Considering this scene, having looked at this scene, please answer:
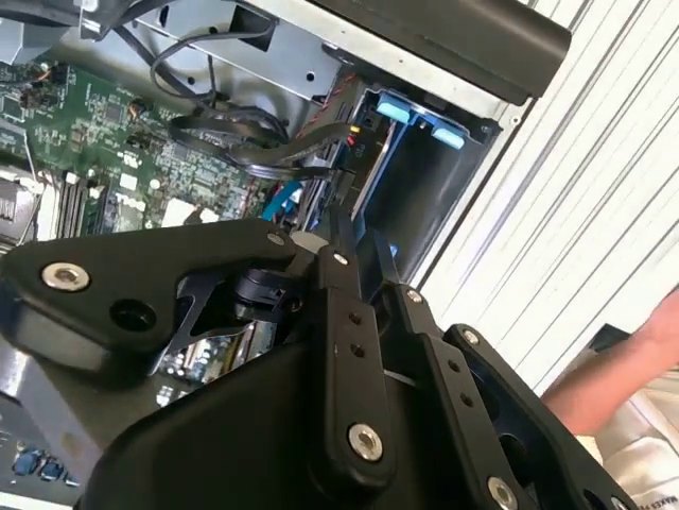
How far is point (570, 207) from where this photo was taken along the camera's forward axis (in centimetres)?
39.5

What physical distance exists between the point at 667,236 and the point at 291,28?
1.343 feet

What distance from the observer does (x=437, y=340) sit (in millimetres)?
102

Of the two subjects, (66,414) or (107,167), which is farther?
(107,167)

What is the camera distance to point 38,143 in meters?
0.355

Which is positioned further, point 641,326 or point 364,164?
point 641,326

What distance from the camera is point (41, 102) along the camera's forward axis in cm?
33.7

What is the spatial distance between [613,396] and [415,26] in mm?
626

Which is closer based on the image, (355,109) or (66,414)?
(66,414)

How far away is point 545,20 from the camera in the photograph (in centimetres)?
18.4

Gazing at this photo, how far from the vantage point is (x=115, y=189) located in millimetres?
373

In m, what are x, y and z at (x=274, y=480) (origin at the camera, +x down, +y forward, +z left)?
(0.033, 0.061, 0.009)

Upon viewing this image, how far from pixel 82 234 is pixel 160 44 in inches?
6.95

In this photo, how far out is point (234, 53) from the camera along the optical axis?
251 millimetres

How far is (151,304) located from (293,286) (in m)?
0.045

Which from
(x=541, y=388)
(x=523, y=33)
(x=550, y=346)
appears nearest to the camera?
(x=523, y=33)

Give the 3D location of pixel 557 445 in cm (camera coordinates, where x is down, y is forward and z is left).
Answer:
(4.0, 8.7, -4.6)

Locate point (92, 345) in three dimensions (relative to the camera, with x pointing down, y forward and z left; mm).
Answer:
(14, 63, 37)

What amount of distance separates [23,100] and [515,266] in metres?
0.465

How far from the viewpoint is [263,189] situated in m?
0.372

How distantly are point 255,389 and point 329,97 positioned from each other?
220 millimetres

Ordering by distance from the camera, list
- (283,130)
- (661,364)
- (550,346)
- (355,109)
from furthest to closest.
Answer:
(661,364) > (550,346) > (283,130) > (355,109)

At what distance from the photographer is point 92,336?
0.207 ft
